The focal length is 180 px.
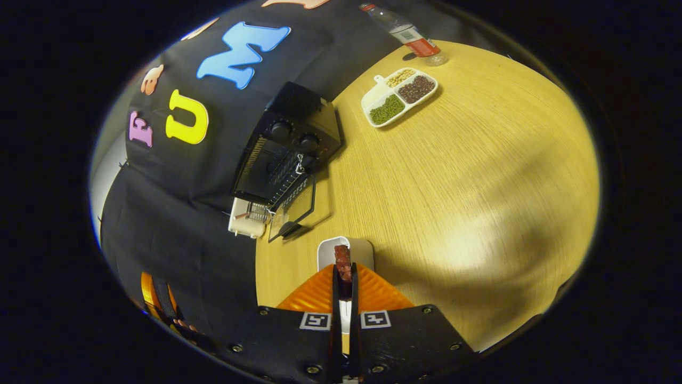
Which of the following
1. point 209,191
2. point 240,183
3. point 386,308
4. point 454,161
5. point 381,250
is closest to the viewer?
point 386,308

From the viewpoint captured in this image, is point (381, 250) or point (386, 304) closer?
point (386, 304)

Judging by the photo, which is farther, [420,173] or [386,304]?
[420,173]

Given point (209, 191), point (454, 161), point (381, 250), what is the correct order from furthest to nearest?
point (209, 191), point (381, 250), point (454, 161)

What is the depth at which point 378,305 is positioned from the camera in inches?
3.02

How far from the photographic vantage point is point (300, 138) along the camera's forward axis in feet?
0.986

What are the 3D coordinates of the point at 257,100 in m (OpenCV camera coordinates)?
(-0.318, -0.401, 0.486)

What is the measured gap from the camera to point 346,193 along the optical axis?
0.954ft

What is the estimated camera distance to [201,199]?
86.9cm

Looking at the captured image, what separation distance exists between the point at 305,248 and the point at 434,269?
275 millimetres

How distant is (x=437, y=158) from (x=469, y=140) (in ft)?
0.158

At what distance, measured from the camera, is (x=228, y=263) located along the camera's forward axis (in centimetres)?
109.3

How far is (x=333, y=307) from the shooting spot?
76mm

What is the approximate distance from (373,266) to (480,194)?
154 millimetres

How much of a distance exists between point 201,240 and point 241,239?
15.00 inches

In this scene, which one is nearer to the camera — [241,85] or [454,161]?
[454,161]

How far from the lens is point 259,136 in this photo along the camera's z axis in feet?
0.895

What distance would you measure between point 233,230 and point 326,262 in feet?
1.855

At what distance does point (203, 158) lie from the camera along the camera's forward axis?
662 mm

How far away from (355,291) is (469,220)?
0.401 feet

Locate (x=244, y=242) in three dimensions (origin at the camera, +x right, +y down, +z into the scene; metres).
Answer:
(-0.766, 0.408, 1.126)

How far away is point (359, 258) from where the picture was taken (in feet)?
0.595

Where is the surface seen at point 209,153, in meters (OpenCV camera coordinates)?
(-0.673, -0.240, 0.646)
